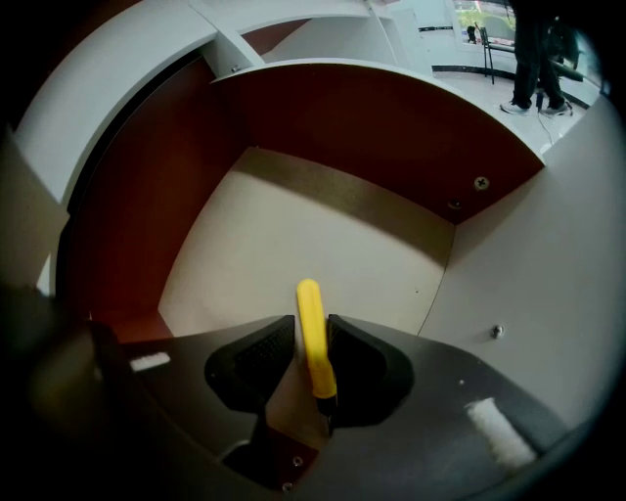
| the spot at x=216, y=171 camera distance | 6.2 in |
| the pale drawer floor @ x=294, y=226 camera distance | 5.8 in |
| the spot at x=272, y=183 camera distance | 6.3 in |
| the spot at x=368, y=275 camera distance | 5.0 in |
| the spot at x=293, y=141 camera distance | 5.7 in |
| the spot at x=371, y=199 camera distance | 5.6 in |
